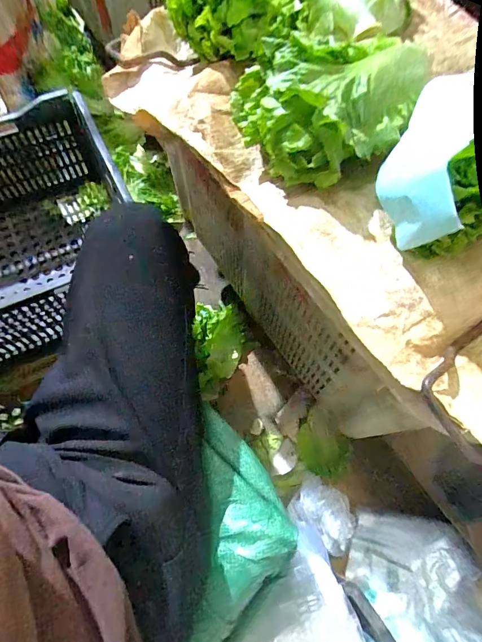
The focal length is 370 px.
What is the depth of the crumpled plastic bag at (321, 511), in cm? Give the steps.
Edge pixels: (294, 494), (349, 548)
True size: about 13.9 cm
Size in the image = sqrt((349 - 294)^2 + (548 - 494)^2) = 77 px
Depth = focal length * true size / size in the image = 370 * 13.9 / 77 = 66.8 cm
